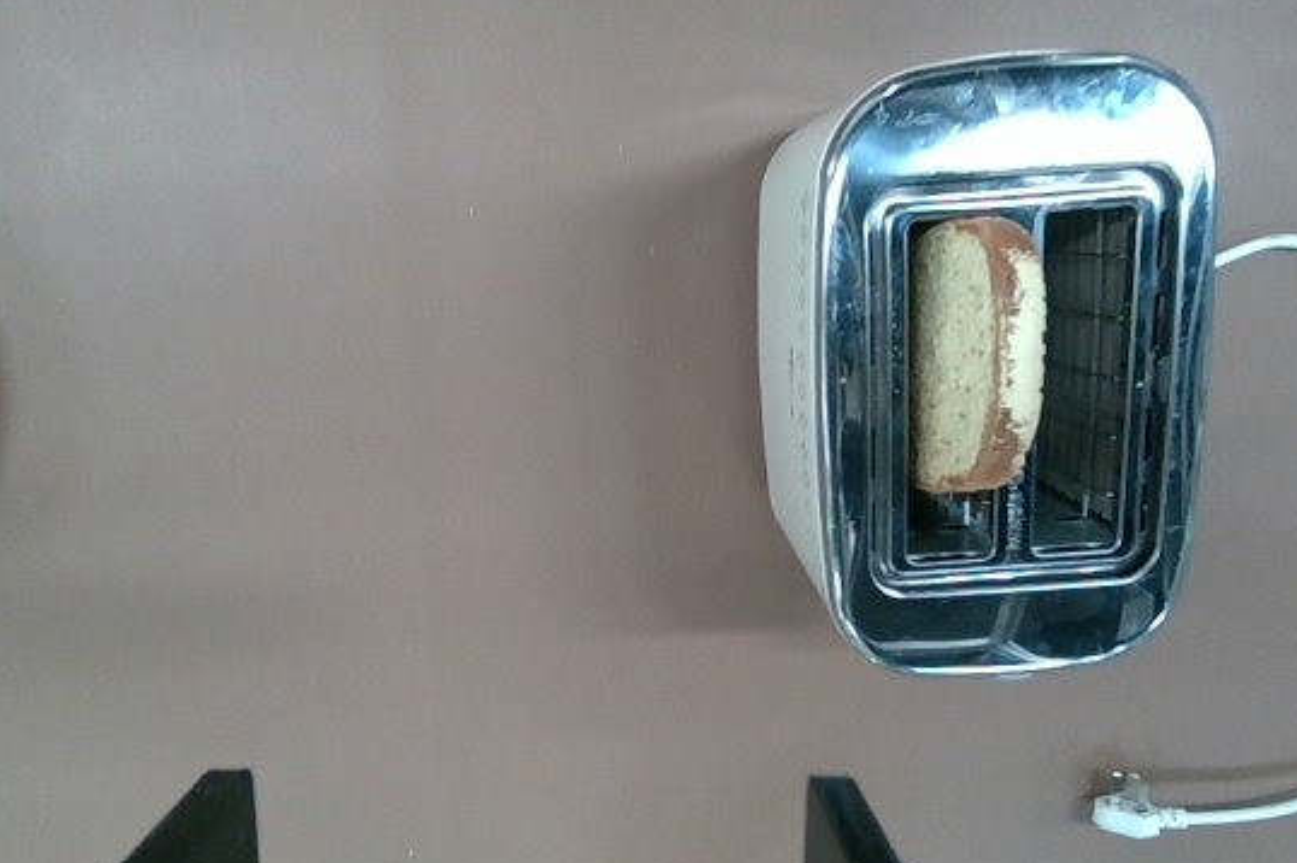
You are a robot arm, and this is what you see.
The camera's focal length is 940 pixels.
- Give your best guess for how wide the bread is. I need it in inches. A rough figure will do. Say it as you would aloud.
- Two inches.
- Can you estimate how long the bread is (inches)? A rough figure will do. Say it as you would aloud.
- Four inches.
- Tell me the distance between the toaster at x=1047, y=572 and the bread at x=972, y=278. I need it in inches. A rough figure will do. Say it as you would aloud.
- Five inches.
